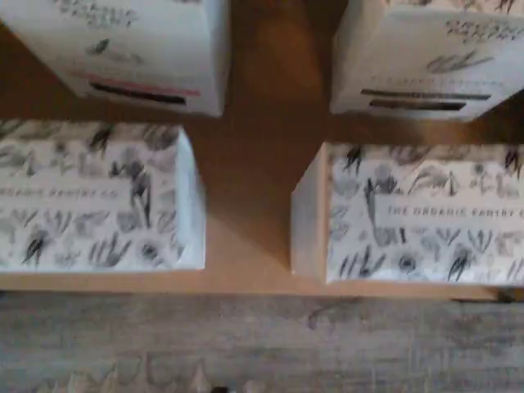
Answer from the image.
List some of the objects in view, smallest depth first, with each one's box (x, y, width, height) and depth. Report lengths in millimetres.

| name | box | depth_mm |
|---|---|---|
| white patterned box | [0, 120, 206, 153] | 214 |
| white patterned box | [291, 143, 233, 144] | 221 |
| white patterned box | [0, 0, 230, 116] | 294 |
| white patterned box | [331, 0, 193, 120] | 303 |

